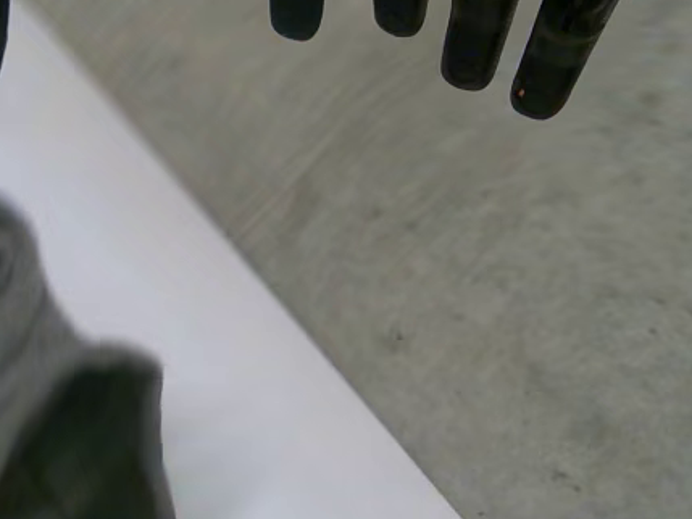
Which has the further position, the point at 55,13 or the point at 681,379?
the point at 55,13

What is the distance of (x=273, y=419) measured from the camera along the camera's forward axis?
0.55m

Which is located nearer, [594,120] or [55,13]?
[594,120]

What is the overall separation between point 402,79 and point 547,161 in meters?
0.17

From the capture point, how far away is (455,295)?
2.171ft

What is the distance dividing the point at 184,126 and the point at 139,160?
7.0cm

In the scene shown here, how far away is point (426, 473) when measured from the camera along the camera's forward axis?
68.0 cm

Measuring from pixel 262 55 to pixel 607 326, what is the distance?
1.499 feet

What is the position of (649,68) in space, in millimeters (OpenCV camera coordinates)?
(268, -170, 595)

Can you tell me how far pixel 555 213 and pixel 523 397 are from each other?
18.2 cm

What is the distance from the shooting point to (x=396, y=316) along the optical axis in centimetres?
68.3

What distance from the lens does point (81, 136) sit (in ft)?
2.18

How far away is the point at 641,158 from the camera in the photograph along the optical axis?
1.971ft

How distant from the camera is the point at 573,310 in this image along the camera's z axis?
2.057 ft

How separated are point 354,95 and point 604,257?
295 millimetres

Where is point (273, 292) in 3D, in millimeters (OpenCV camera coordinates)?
(-84, 38, 724)

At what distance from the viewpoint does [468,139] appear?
0.65 m

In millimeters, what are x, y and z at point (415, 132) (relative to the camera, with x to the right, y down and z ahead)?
(70, -130, 665)

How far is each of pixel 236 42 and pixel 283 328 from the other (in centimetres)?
33.3

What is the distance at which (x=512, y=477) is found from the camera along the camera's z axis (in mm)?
655
